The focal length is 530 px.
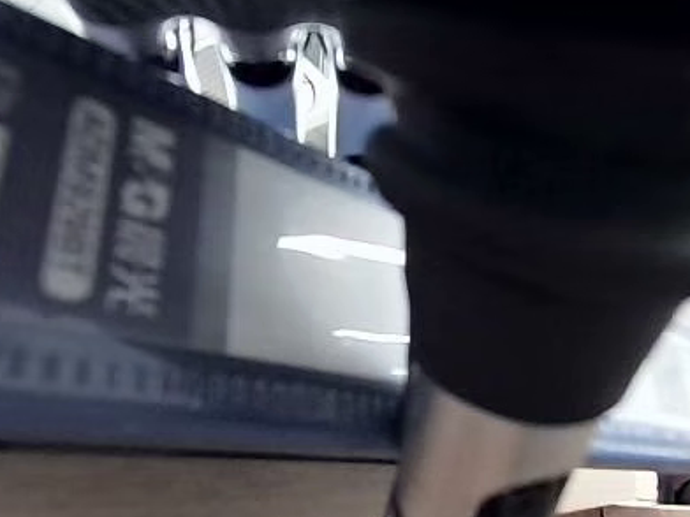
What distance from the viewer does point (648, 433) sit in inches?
5.37

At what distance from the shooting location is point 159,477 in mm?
82

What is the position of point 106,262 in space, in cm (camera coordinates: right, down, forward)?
(-2.9, 0.1, 6.5)

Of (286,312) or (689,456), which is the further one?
(689,456)

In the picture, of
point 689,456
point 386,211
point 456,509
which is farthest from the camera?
point 689,456

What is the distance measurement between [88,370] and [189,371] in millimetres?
13

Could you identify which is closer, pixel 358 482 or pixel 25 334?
pixel 25 334

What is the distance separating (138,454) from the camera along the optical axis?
3.00 inches

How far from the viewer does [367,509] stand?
125 mm

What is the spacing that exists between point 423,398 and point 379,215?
0.112 ft

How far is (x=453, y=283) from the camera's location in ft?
0.204

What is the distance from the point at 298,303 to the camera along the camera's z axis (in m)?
0.082

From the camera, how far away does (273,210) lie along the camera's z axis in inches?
3.21

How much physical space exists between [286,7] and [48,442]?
0.212ft

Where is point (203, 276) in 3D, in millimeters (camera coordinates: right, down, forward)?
(-20, 3, 74)

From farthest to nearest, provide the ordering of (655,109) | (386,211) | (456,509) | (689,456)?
(689,456) → (386,211) → (456,509) → (655,109)

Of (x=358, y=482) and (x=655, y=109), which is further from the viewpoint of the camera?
(x=358, y=482)

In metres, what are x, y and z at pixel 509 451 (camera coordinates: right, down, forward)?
(0.022, 0.026, 0.068)

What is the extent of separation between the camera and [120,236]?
0.066 m

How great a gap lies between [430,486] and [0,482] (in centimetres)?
6.0

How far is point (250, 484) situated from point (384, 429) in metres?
0.032

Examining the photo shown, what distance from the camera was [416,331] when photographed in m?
0.070
